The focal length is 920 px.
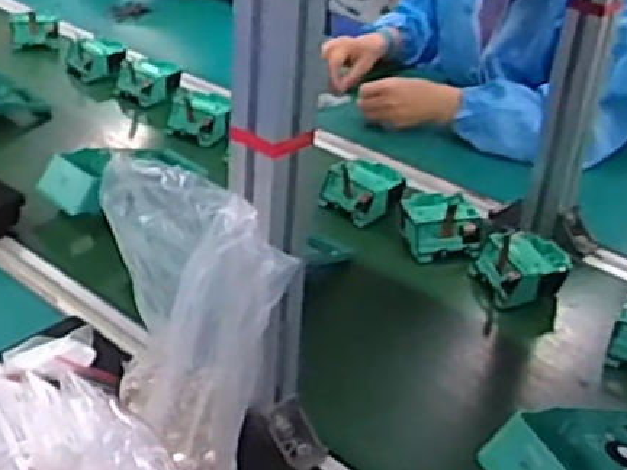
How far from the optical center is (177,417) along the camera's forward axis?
0.663 metres

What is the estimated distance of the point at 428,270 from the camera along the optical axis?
934 millimetres

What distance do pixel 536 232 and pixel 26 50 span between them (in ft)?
2.770

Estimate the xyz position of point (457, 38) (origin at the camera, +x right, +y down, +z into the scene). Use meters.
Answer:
(0.199, -0.272, 1.280)

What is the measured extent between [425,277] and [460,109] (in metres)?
0.338

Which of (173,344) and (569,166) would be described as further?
(569,166)

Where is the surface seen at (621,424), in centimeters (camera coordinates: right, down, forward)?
(24.3, 14.9, 73.5)

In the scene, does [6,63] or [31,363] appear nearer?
[31,363]

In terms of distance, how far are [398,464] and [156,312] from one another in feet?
0.745

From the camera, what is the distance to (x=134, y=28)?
60.02 inches

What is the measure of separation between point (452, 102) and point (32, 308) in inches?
23.19

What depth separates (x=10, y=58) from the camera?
140.1 cm

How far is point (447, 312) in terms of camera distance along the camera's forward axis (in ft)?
2.922

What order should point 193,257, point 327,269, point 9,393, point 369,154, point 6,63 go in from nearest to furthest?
point 193,257 → point 9,393 → point 327,269 → point 369,154 → point 6,63

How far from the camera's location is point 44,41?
4.586ft

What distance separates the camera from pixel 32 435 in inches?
24.30

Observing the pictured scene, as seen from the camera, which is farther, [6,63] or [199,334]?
[6,63]

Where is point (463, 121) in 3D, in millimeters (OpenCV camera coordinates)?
(190, -145, 1175)

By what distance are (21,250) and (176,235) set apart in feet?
1.267

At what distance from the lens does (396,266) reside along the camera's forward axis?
3.092 ft

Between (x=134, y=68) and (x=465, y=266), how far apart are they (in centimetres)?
56.6

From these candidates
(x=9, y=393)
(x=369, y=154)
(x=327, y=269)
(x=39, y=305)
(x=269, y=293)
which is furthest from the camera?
(x=369, y=154)

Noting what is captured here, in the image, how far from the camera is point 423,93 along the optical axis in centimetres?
117.8
